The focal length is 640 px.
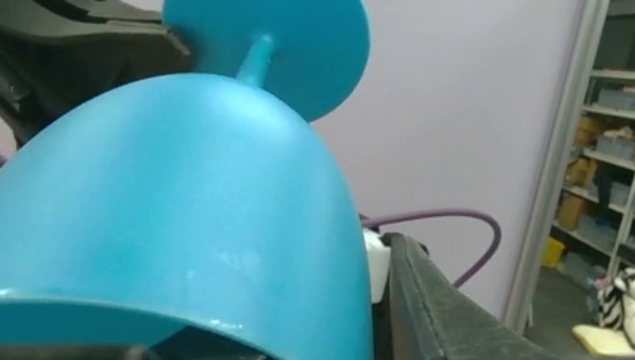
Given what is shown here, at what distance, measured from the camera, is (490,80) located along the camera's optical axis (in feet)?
2.843

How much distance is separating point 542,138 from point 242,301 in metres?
0.874

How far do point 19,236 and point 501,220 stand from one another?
2.871 feet

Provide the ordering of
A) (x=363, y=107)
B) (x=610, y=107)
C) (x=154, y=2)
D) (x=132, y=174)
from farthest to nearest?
(x=610, y=107)
(x=363, y=107)
(x=154, y=2)
(x=132, y=174)

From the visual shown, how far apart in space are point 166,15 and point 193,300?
6.66 inches

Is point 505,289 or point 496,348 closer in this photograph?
point 496,348

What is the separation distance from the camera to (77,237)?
0.096 meters

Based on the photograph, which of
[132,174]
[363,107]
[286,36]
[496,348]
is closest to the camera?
[496,348]

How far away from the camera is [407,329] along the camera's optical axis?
0.092 metres

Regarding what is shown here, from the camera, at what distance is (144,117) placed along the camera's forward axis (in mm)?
128

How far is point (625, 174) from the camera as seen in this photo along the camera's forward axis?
5038 millimetres

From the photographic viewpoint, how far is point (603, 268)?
5.097 m

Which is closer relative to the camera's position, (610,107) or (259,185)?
(259,185)

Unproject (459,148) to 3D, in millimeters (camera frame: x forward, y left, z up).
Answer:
(880, -199, 44)

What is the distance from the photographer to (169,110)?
0.132m

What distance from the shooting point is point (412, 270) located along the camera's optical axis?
4.45 inches

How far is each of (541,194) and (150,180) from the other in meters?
0.858

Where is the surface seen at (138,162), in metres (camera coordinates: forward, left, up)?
(0.114, 0.031, 0.003)

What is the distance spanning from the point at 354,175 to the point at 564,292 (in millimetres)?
4775

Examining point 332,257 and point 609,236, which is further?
point 609,236

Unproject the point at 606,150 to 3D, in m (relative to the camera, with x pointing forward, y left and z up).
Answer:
(5.007, -2.337, 0.239)

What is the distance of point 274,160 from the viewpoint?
5.03 inches

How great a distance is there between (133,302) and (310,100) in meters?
0.167
